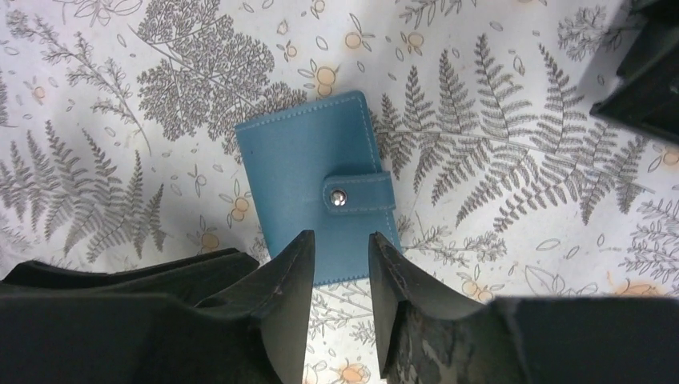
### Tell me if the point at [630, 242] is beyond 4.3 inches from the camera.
yes

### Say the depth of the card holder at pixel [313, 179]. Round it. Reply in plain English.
Maybe 8 inches.

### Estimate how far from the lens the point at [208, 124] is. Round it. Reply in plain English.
The depth is 8 inches.

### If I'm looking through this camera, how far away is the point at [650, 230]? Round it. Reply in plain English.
7 inches.

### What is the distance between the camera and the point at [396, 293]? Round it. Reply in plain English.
It's roughly 3 inches from the lens.

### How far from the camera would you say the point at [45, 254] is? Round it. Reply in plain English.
The camera is 10 inches from the point at [45, 254].

